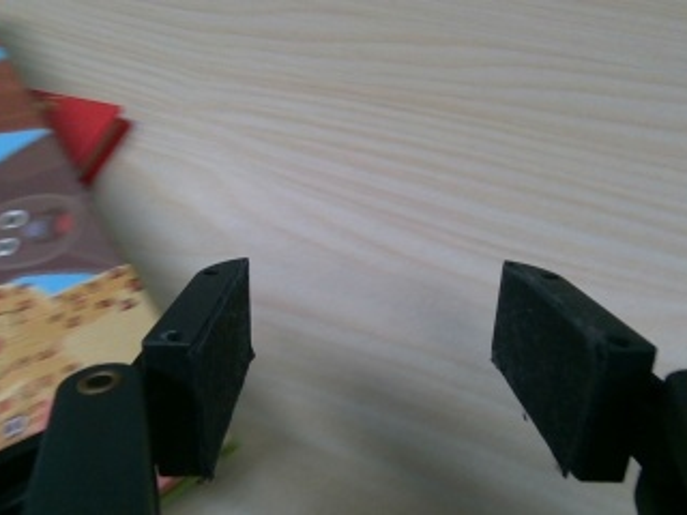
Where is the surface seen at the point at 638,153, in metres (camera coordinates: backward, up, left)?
(-0.172, 0.038, -0.107)

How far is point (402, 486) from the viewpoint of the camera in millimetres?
120

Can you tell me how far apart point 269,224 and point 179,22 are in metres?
0.132

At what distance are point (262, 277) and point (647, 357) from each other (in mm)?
111

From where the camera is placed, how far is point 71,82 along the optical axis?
0.674 ft

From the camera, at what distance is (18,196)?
135 millimetres

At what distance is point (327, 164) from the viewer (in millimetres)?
175

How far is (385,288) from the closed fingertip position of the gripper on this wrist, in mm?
37

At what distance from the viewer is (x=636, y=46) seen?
0.658 feet

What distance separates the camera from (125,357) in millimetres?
110

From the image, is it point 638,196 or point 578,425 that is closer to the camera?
point 578,425

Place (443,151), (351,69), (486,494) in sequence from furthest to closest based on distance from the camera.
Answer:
1. (351,69)
2. (443,151)
3. (486,494)

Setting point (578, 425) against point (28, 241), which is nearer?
point (578, 425)

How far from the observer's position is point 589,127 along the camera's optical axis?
0.179 metres

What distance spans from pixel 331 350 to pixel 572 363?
0.079 m

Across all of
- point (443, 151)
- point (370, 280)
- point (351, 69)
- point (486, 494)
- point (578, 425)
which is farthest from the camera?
point (351, 69)

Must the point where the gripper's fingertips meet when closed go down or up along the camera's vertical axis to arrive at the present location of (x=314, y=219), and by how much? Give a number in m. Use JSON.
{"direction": "up", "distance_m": 0.020}

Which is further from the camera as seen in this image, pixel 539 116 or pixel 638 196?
pixel 539 116

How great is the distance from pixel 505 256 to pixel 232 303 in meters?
0.102

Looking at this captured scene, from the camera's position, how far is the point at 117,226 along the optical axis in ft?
0.540

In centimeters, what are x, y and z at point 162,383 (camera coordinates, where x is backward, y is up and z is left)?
(-6.3, -1.7, 2.5)

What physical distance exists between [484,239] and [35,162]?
146 mm

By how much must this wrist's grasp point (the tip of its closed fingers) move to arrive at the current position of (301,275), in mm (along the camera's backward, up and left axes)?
(-39, 1, 19)

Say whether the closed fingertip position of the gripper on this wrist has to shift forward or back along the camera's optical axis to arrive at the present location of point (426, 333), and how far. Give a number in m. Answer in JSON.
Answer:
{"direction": "forward", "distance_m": 0.028}

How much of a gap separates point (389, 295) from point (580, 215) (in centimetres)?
7.2

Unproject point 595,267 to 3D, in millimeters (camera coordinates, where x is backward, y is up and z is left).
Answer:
(-150, -3, -80)

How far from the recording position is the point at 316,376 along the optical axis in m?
0.135
